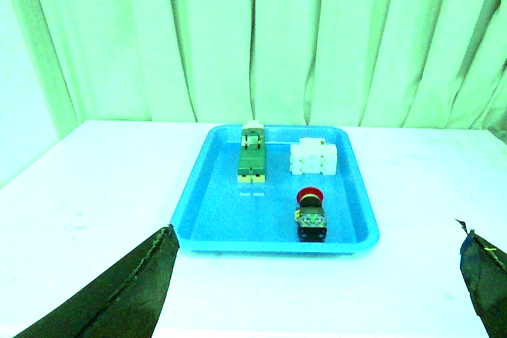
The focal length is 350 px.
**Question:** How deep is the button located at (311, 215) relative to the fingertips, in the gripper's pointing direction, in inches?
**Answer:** The button located at (311, 215) is 11.1 in ahead.

